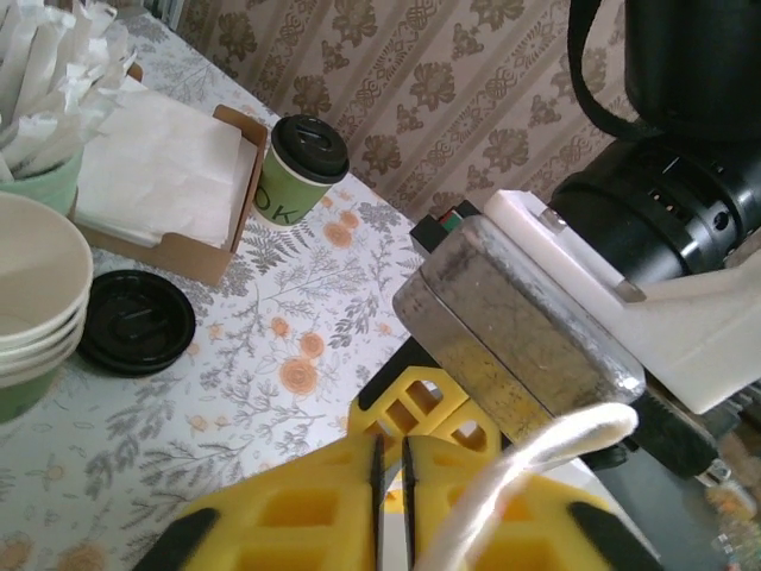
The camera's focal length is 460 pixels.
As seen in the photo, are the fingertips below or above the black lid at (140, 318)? Below.
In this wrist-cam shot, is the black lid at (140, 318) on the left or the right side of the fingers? Left.
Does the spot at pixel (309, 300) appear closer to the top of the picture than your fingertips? Yes.
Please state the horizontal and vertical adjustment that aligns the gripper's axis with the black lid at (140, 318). Left: 20.6 cm, down: 12.0 cm.
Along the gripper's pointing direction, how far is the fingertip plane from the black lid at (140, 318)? ~26.4 cm.
